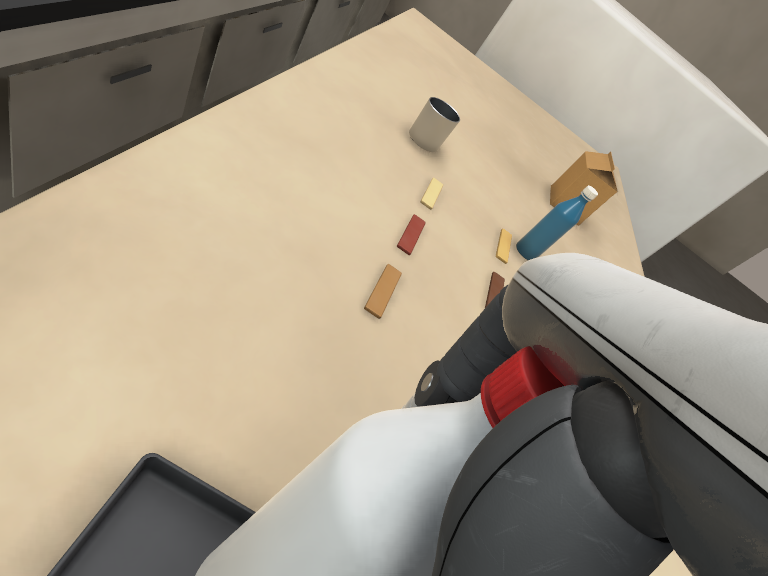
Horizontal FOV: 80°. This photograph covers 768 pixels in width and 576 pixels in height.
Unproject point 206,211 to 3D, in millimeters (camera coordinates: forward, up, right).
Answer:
(645, 108, -250)

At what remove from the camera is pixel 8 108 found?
3.649ft

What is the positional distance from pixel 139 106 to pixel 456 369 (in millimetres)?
1660

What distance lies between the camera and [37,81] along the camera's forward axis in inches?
42.00

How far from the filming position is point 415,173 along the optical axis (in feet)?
3.363

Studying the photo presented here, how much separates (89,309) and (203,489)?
8.99 inches

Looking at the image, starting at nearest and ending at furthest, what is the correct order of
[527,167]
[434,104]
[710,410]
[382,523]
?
1. [710,410]
2. [382,523]
3. [434,104]
4. [527,167]

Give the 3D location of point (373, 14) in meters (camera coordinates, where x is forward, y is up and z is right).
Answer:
(3.397, 2.033, -0.078)

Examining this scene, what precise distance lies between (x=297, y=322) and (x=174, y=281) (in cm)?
15.8

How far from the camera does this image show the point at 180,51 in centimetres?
150.2

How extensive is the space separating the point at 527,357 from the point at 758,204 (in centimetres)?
580.3

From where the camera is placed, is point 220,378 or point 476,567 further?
point 220,378

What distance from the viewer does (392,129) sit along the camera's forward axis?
109.9cm

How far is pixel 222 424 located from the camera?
480 mm

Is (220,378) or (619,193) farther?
(619,193)

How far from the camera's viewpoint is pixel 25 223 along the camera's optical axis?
0.501 metres

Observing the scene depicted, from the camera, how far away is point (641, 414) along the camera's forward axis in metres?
0.086

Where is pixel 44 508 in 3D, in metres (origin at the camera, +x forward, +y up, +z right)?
(0.368, -0.178, -0.274)

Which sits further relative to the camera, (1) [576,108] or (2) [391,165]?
(1) [576,108]

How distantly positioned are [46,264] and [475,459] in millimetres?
540

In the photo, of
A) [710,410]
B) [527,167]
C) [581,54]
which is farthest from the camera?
[581,54]

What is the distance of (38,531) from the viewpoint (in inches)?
14.11

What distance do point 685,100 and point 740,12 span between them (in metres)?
2.924
